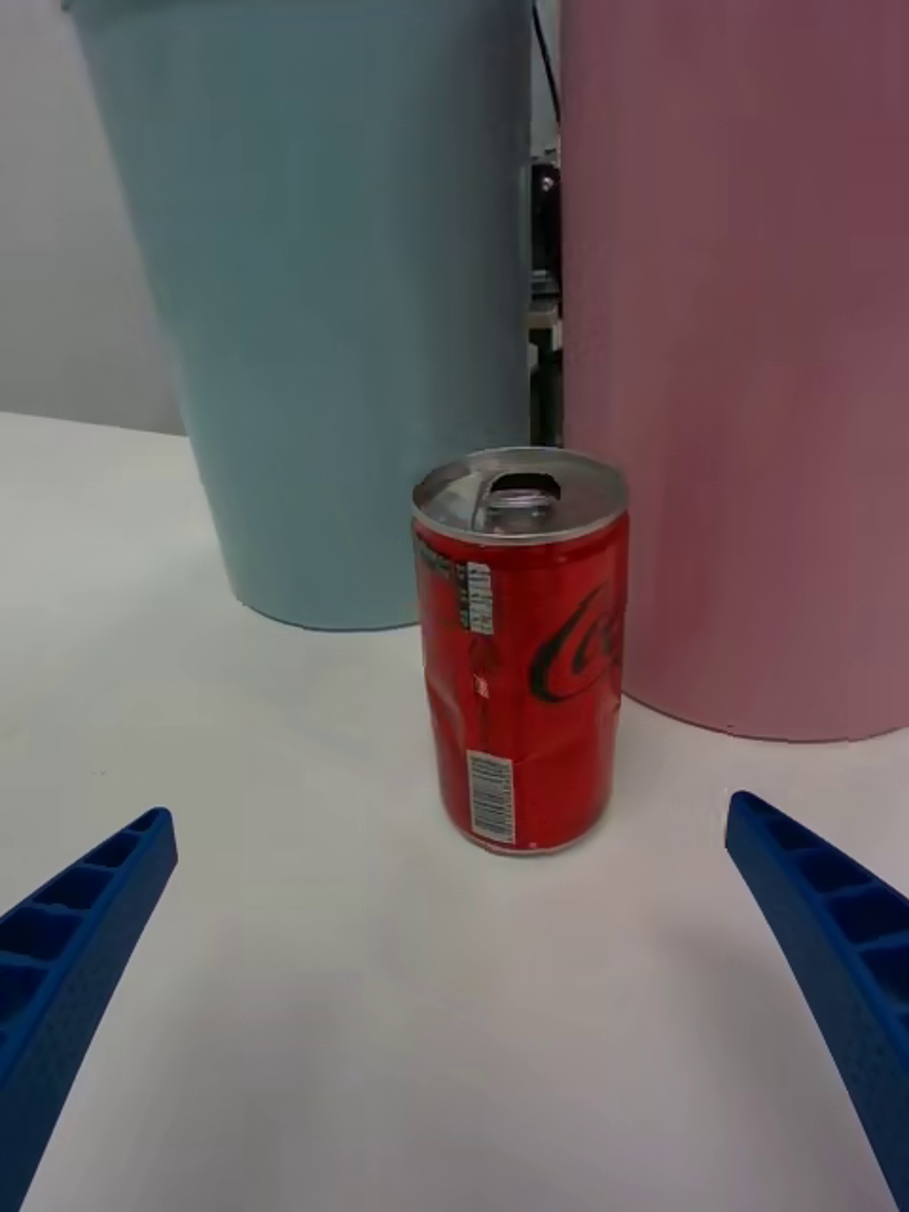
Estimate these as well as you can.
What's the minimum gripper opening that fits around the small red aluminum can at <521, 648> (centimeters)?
My estimate is 5.0cm.
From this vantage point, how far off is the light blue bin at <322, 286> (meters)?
I'd estimate 0.239m.
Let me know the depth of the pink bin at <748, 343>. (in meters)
I'd say 0.182m.
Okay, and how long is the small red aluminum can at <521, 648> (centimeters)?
11.1cm, roughly.
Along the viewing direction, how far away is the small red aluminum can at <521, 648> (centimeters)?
The camera is 17.0cm from the small red aluminum can at <521, 648>.
